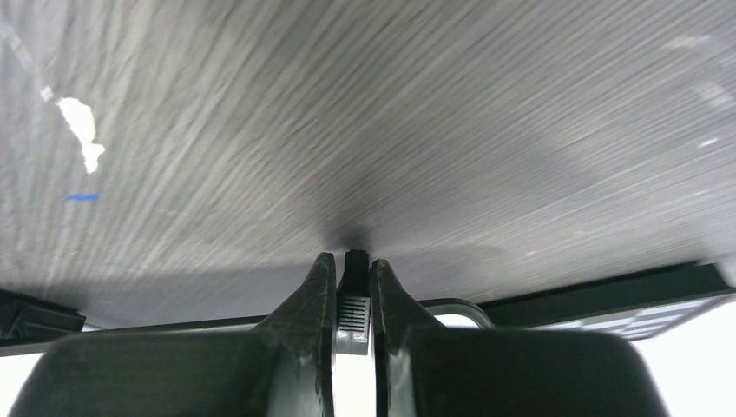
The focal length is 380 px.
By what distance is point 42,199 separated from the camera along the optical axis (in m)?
0.10

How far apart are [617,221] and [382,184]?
0.371 feet

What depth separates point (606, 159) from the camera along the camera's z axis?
11.3 centimetres

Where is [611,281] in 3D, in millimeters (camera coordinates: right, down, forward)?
(164, 45, 246)

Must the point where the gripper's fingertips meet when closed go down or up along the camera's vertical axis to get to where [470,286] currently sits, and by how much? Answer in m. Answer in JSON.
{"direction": "down", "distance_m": 0.028}

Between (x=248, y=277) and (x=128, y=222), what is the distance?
6.9cm

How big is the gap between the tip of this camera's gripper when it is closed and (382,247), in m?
0.02

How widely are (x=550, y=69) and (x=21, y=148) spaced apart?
119 millimetres

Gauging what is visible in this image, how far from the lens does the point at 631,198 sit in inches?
5.51

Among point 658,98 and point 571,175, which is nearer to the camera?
point 658,98

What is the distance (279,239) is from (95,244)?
0.214 feet

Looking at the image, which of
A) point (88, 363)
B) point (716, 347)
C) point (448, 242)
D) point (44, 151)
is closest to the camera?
point (88, 363)

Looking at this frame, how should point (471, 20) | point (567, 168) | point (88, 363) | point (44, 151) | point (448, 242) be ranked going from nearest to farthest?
point (88, 363), point (471, 20), point (44, 151), point (567, 168), point (448, 242)

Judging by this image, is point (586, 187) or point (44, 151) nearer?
point (44, 151)

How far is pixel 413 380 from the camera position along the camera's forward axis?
0.101 feet

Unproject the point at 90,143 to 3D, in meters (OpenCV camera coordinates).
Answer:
(-0.063, -0.016, 0.086)

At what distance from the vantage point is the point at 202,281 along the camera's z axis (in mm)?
183

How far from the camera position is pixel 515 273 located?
0.22 m

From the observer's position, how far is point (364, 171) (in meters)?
0.11

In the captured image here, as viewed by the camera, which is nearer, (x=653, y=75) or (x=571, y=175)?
(x=653, y=75)

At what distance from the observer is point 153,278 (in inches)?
6.74

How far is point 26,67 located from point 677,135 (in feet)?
0.51

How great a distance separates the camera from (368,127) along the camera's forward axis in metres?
0.09

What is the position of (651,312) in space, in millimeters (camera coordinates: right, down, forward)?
(180, 62, 232)

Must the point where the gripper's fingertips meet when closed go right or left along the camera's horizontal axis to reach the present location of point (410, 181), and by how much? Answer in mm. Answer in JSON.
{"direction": "right", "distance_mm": 18}

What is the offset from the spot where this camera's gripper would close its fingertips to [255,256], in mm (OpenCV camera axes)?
(-43, 0, 9)

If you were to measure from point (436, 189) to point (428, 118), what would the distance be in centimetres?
3.6
